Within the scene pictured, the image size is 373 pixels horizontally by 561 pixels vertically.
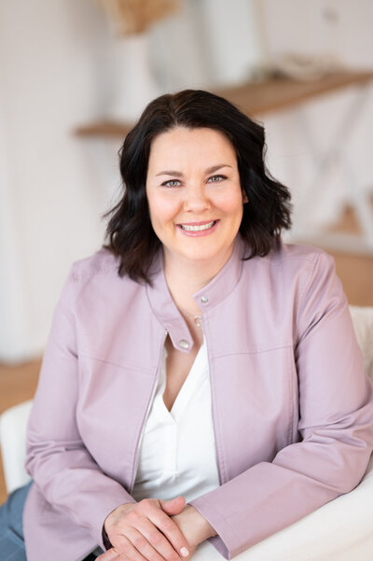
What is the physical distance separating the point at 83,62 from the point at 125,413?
245 centimetres

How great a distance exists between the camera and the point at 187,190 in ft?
5.10

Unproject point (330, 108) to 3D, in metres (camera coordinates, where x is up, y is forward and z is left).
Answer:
(1.10, 5.07, -0.92)

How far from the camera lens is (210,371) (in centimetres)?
159

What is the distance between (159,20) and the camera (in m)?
3.56

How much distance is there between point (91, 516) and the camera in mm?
1521

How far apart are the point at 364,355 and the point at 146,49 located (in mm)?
2299

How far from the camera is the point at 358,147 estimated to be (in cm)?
535

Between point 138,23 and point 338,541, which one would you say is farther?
point 138,23

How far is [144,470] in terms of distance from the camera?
1638 millimetres

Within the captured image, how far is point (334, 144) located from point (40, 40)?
195 cm

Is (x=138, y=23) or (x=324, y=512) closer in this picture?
(x=324, y=512)

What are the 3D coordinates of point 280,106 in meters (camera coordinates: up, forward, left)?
(0.82, 3.73, -0.44)

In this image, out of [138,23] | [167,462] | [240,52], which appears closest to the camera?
[167,462]

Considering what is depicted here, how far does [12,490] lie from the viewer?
1.85m

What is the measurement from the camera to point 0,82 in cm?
336

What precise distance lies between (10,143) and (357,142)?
8.92 feet

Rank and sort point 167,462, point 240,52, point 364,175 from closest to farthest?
point 167,462, point 240,52, point 364,175

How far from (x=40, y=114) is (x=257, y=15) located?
1544 mm

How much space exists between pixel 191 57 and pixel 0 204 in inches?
60.3

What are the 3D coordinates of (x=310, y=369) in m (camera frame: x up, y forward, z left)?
(-0.17, 1.55, -0.24)

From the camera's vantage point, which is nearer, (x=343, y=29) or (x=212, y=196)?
(x=212, y=196)

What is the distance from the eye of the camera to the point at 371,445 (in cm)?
154
